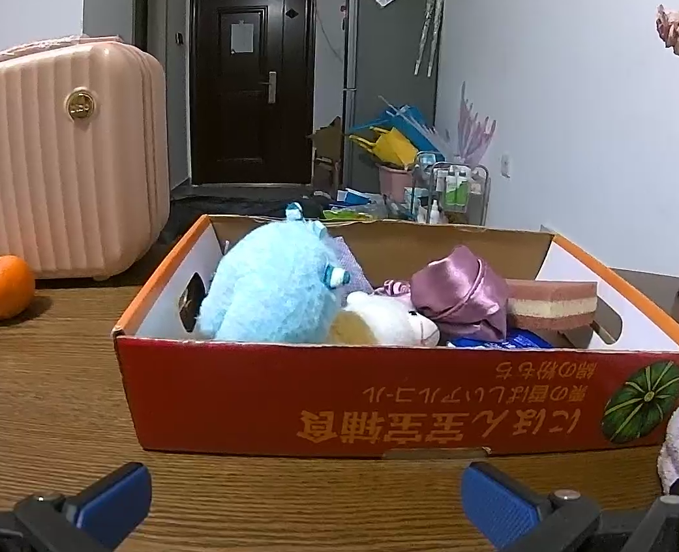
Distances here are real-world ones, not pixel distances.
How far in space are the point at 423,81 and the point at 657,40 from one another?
211.8cm

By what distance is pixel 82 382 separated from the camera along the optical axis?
0.293m

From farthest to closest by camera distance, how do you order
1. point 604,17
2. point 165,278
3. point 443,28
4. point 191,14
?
point 191,14
point 443,28
point 604,17
point 165,278

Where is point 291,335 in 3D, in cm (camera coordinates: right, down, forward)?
(-2.2, 2.7, 21.7)

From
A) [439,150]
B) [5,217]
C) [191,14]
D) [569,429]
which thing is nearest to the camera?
[569,429]

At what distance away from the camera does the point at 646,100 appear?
0.932 metres

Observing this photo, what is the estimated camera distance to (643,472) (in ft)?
0.771

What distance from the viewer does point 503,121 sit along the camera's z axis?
1.840m

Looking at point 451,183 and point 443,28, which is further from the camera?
point 443,28

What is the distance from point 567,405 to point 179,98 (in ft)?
15.162

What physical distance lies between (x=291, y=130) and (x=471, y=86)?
272.7cm

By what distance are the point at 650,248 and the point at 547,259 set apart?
715mm

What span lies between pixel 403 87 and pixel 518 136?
1.349m

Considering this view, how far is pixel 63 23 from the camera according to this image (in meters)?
2.123

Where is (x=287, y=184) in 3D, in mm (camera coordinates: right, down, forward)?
(-499, -908, 4774)

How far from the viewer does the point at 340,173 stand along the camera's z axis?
3300 mm

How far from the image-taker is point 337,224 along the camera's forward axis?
432 millimetres

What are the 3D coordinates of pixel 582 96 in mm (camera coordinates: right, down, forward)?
(705, -541, 1230)

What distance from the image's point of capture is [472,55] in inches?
85.56

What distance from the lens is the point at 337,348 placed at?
214 millimetres

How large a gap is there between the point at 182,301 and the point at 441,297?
168mm

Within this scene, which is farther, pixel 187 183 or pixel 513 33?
pixel 187 183

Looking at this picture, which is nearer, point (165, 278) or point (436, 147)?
point (165, 278)
